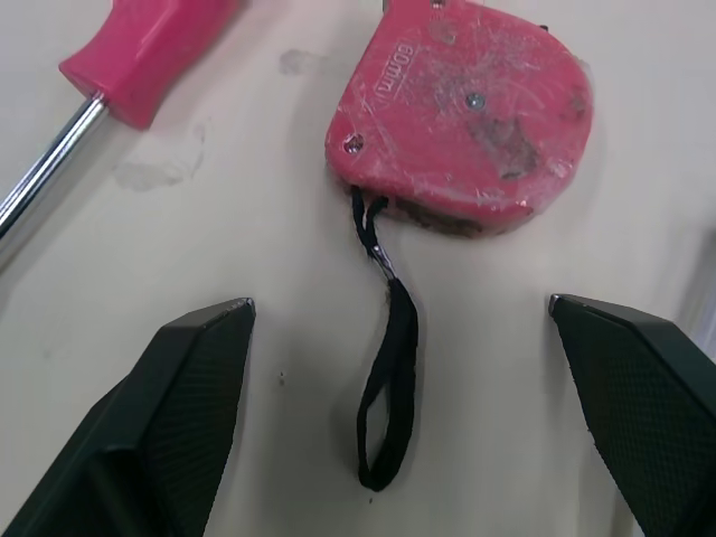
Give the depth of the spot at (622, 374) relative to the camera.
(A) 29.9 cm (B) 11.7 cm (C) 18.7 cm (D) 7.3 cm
D
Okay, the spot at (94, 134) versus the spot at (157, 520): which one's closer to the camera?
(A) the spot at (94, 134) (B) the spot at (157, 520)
B
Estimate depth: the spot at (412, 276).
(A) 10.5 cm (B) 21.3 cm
A
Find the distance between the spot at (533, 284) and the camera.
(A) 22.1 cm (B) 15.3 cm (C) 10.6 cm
C
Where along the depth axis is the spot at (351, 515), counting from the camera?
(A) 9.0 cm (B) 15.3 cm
A
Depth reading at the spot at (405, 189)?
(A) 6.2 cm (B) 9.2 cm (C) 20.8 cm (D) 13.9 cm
B
